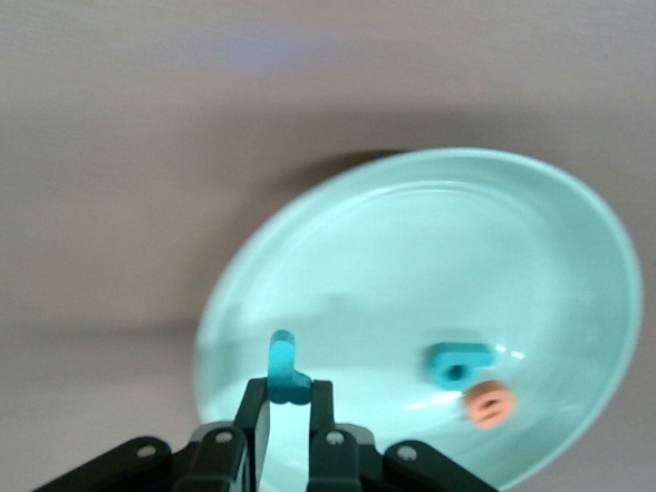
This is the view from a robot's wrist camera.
Is the surface at (295, 308) more in the foreground than the surface at (50, 163)? Reply YES or NO.
NO
Which is further off, the pale green plate at pixel (407, 227) or the surface at (531, 478)? Answer in a sentence.
The surface at (531, 478) is the more distant one.
Which is nearer to us in this shot, the surface at (443, 343) or the surface at (230, 179)? Answer in a sentence.
The surface at (230, 179) is closer.
30 centimetres — is the surface at (198, 198) closer than that to the camera? Reply YES or NO.
YES
